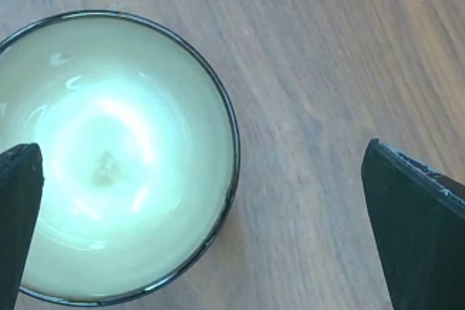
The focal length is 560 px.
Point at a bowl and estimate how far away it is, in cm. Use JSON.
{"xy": [127, 111], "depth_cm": 30.0}
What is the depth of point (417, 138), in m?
0.316
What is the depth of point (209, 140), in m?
0.274
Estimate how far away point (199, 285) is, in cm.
30.1
